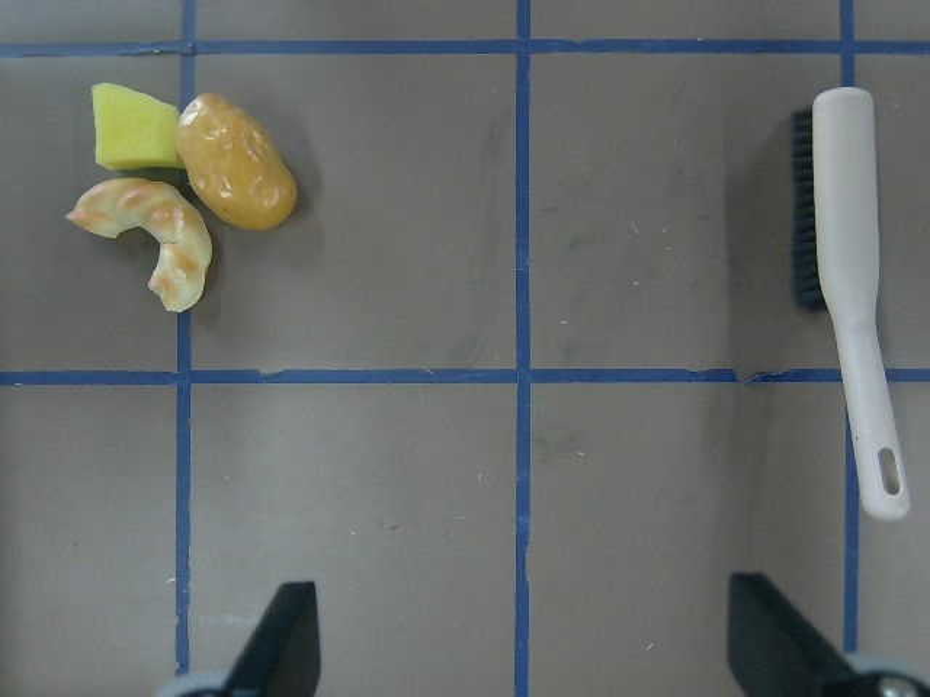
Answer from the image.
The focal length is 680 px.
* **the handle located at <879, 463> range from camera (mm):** 399
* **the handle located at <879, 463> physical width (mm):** 25
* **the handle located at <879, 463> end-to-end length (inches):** 4.8
